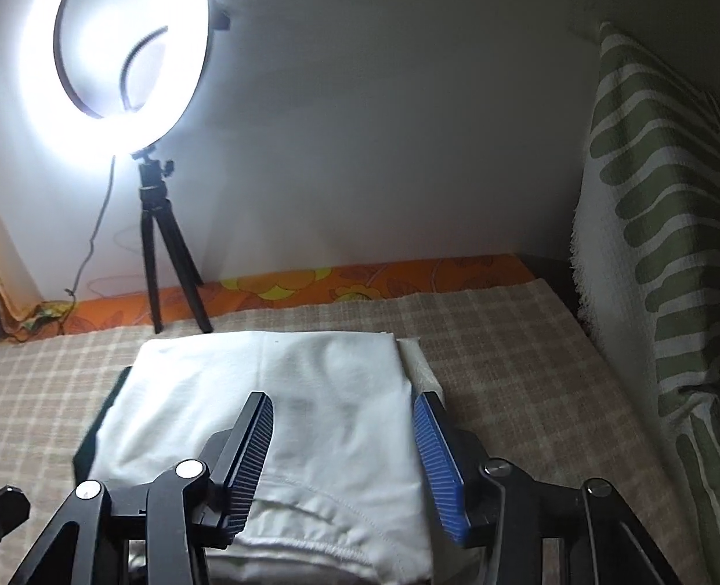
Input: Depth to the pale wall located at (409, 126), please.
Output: 39.0 centimeters
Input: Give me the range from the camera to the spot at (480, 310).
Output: 43.0 centimeters
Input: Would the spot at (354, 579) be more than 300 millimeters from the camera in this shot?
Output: no
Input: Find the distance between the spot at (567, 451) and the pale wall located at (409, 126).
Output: 39.1 centimeters
